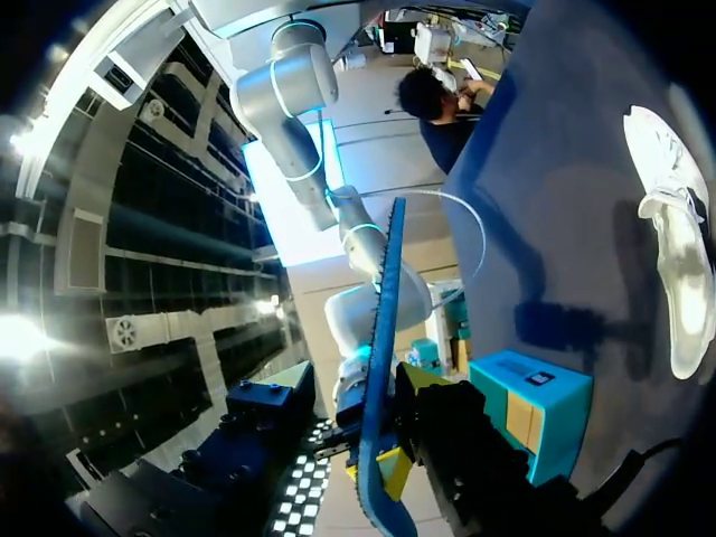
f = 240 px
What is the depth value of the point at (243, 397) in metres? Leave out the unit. 0.07
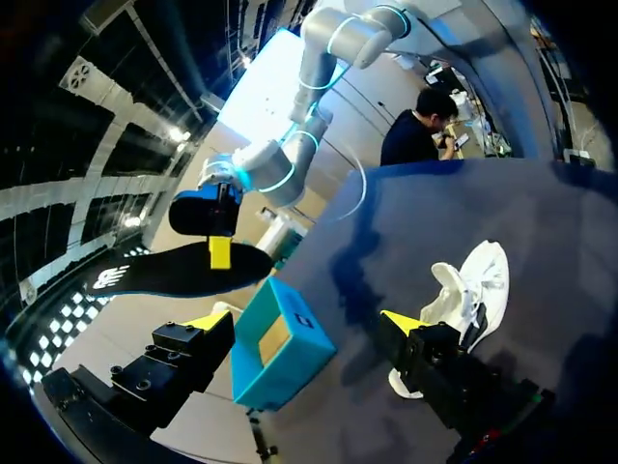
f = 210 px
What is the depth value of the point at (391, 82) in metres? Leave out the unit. 1.87
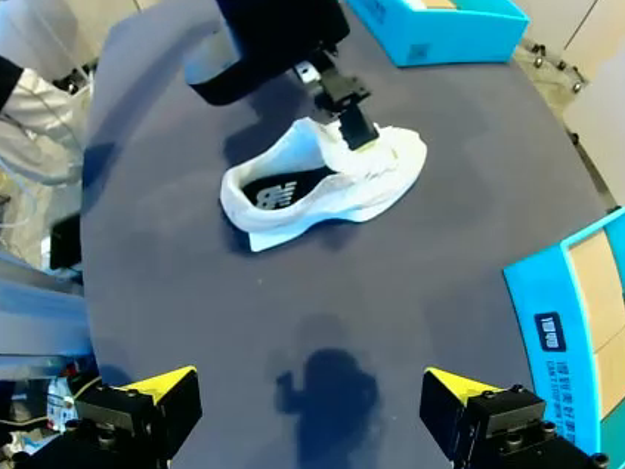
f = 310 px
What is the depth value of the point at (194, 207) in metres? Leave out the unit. 0.45
